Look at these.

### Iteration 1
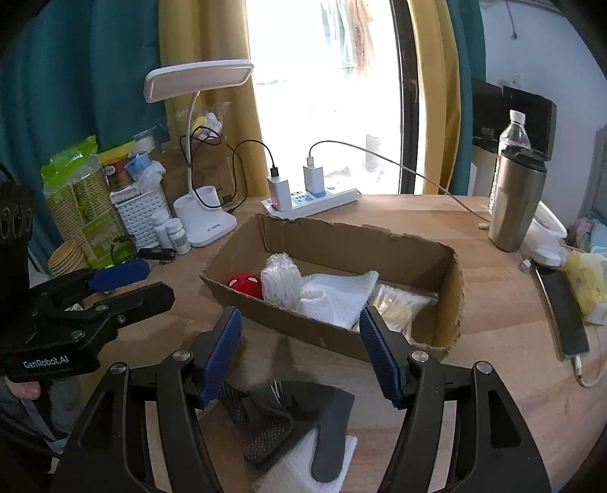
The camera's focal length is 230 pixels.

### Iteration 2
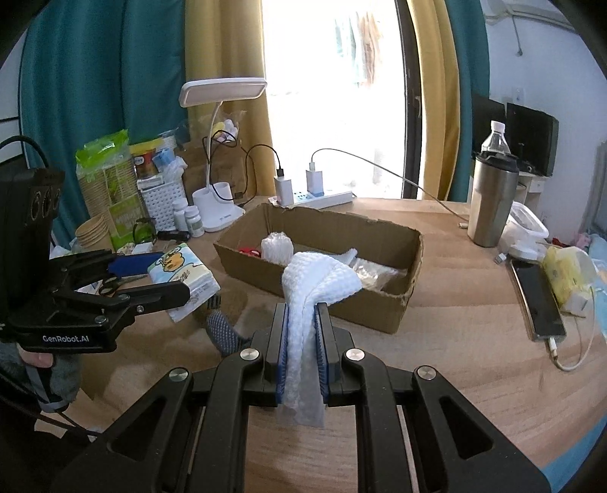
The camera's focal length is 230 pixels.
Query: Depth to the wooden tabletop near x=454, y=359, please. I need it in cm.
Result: Roughly 18.8 cm.
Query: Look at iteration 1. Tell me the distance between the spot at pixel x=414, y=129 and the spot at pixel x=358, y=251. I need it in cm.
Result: ~111.2 cm
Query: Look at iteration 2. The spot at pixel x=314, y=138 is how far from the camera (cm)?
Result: About 172.2 cm.
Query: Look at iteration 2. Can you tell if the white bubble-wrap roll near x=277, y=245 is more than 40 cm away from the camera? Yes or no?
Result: no
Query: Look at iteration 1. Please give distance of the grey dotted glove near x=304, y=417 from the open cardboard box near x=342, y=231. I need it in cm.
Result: About 20.3 cm, straight-line.
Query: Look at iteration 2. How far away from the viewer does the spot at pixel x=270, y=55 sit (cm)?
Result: 136.0 cm from the camera.
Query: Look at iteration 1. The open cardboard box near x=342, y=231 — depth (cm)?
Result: 27.3 cm, roughly.
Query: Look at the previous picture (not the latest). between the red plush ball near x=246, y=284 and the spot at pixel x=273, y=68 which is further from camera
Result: The spot at pixel x=273, y=68 is further away.
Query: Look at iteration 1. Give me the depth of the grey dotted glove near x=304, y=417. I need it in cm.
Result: Estimated at 15.3 cm.
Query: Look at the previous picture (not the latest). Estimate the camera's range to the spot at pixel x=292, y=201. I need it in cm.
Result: About 43.9 cm from the camera.
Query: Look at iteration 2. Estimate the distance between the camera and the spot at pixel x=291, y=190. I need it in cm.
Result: Depth: 46.8 cm.
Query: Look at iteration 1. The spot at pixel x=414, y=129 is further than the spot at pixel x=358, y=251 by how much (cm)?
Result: Roughly 74.0 cm farther from the camera.
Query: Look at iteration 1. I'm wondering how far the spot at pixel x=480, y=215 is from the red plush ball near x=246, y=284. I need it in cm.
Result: approx 45.8 cm
